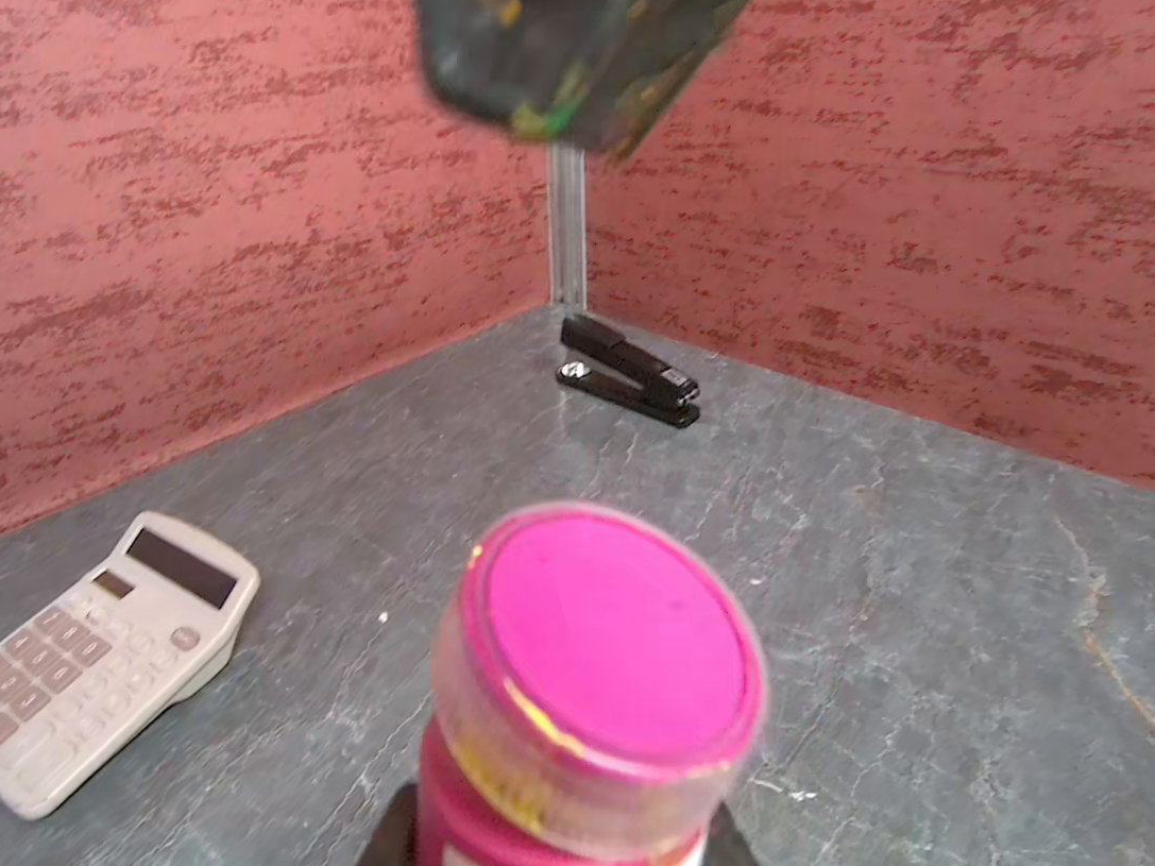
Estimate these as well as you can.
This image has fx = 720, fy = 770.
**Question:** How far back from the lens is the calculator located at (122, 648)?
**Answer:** 392 mm

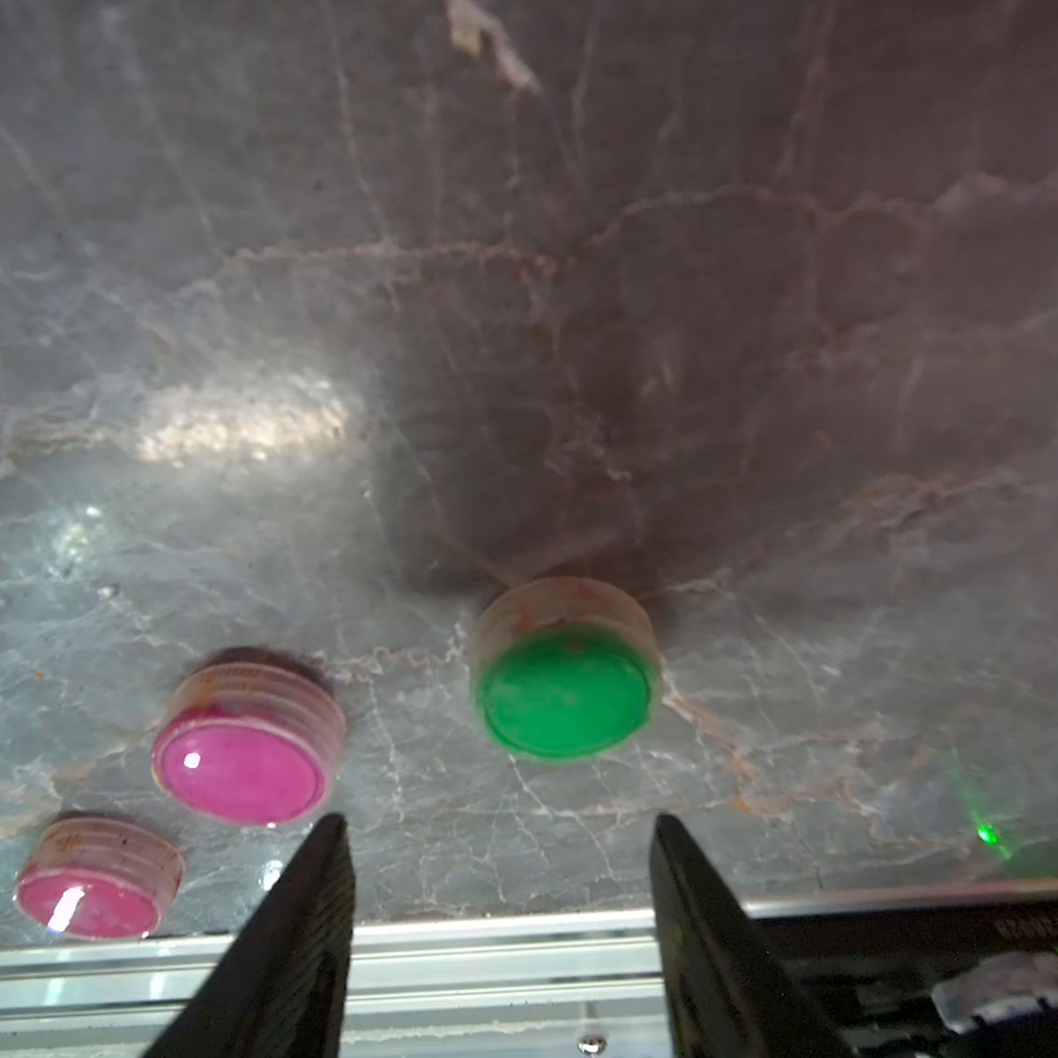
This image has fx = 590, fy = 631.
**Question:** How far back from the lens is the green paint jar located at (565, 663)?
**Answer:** 95 mm

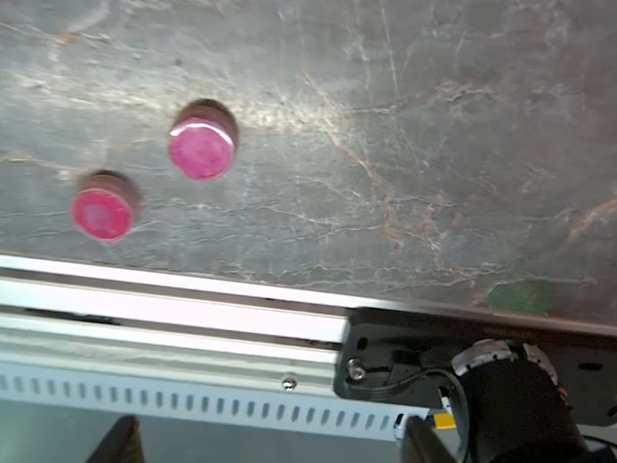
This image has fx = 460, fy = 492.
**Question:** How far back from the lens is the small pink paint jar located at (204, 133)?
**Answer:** 217 mm

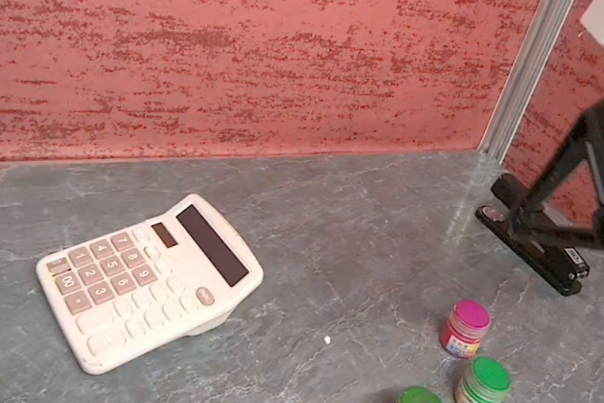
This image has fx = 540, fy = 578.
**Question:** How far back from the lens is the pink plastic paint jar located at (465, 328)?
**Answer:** 457 mm

